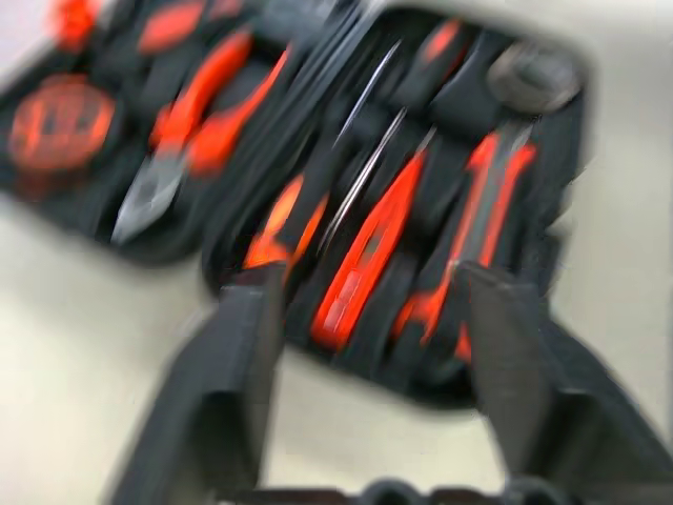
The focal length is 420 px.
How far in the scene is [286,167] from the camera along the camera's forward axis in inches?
8.10

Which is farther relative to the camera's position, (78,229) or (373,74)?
(373,74)

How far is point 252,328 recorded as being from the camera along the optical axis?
0.231ft

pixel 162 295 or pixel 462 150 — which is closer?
pixel 162 295

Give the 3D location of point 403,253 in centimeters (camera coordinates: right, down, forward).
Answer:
(3.1, -0.1, 19.3)

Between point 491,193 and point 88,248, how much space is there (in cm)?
19.1

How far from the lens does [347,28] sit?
0.825ft

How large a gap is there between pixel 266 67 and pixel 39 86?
0.391 feet

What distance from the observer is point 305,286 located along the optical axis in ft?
0.60

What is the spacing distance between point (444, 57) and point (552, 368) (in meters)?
0.23

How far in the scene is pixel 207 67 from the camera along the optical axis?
0.738ft

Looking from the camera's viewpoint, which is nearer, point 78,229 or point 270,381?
point 270,381

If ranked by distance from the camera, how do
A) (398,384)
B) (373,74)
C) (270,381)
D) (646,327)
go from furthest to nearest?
1. (373,74)
2. (646,327)
3. (398,384)
4. (270,381)

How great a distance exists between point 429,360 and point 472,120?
5.37 inches

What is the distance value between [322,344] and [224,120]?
0.13 m

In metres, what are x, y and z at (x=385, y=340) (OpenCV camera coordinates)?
(0.020, 0.035, 0.171)

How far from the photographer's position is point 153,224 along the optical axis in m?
0.19

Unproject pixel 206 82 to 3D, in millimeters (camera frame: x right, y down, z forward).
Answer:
(-69, -93, 221)

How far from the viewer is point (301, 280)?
18.3 centimetres

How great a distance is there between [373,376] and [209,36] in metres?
0.21

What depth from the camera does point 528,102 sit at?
9.43 inches

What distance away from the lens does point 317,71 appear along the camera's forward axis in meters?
0.23

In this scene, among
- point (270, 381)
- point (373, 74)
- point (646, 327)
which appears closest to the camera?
point (270, 381)
